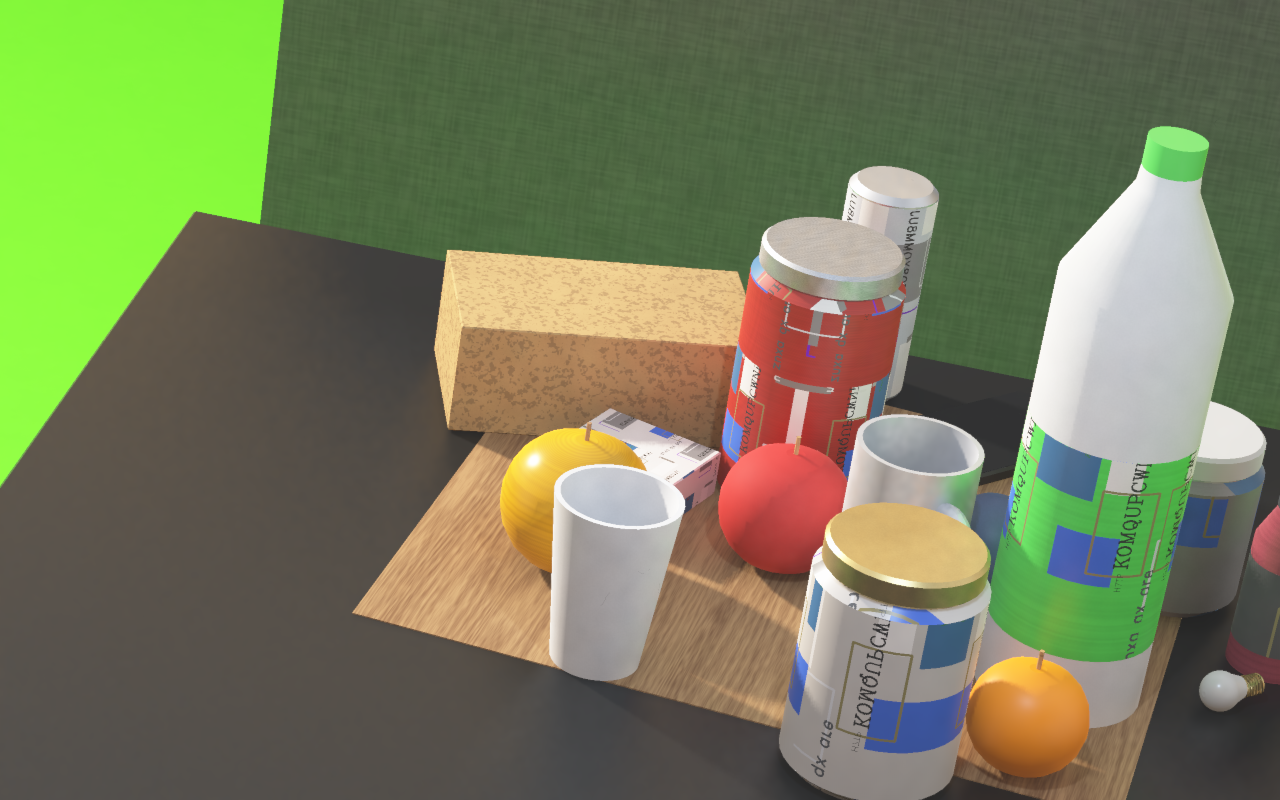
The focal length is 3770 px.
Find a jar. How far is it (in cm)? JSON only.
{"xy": [814, 339], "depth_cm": 202.5}
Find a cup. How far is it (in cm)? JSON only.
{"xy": [608, 566], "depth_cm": 186.6}
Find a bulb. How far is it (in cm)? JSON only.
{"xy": [1228, 689], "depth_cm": 195.5}
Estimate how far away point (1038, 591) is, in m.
1.903
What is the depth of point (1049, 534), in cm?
188.9
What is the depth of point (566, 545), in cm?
187.3
